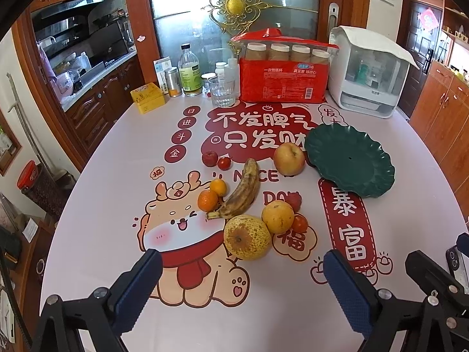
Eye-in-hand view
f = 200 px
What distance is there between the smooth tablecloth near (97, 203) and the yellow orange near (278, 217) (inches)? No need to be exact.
16 inches

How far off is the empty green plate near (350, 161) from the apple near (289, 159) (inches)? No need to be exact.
7 inches

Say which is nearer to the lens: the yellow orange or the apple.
the yellow orange

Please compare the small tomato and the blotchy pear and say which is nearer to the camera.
the blotchy pear

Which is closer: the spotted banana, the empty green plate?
the spotted banana

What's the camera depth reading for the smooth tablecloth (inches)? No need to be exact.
15 inches

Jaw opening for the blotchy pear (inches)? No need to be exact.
3 inches

